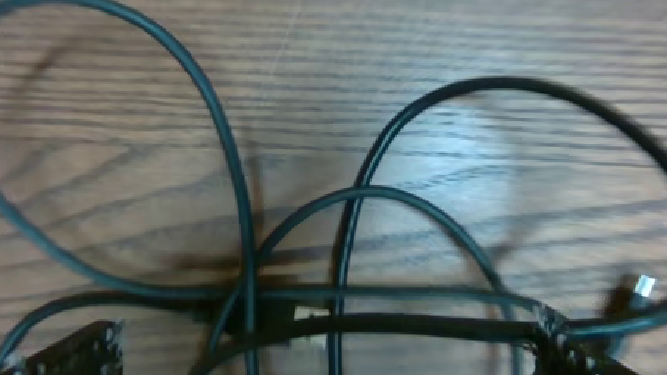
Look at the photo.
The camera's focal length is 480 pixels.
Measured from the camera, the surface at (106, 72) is 18 cm away.
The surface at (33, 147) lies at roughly 18 cm from the camera.
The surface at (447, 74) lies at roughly 17 cm from the camera.
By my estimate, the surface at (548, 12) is 17 cm from the camera.
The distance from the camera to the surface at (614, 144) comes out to 17 cm.
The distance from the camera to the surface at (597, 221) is 17 cm.
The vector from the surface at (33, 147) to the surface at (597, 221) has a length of 21 cm.
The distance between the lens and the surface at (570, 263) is 17 cm.
